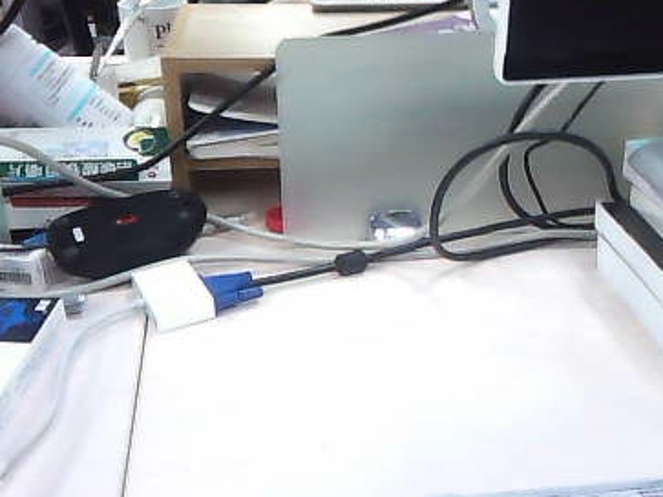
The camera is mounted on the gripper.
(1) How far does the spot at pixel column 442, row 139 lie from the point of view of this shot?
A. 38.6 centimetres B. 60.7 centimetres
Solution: B.
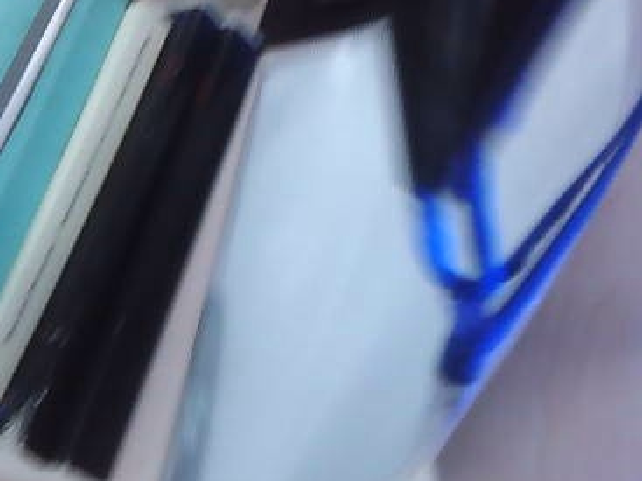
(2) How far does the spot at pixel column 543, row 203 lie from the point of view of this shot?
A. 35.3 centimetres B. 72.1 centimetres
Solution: A.
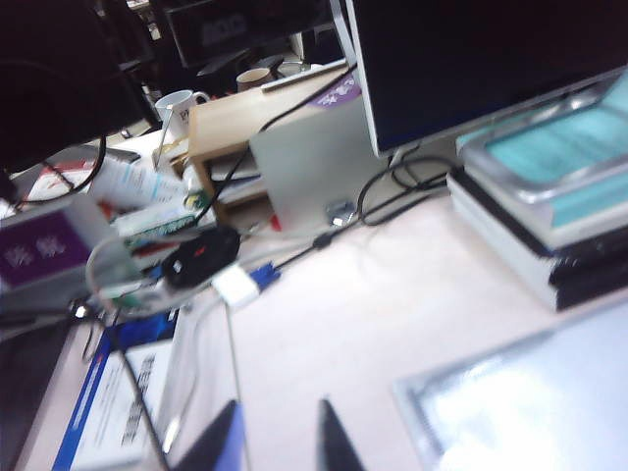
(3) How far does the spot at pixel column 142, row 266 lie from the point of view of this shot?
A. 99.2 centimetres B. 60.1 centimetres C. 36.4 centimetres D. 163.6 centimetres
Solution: B.
